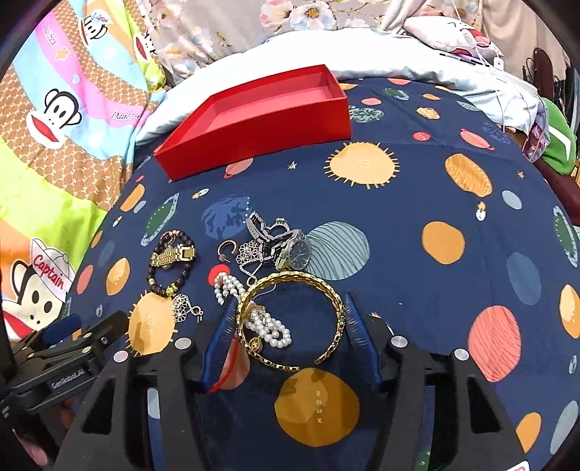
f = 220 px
which farther the point at 236,363 or the point at 464,360 = The point at 236,363
the point at 136,263 or the point at 416,100 nearer camera = The point at 136,263
real distance the point at 241,366 to the point at 464,360 = 12 centimeters
estimated 3D distance, the point at 416,100 to the point at 175,76 = 124 centimeters
depth of the point at 175,76 = 85 centimeters
line length the point at 136,263 to the point at 236,363 = 16 centimeters
camera-to-point at 289,284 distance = 15 centimeters
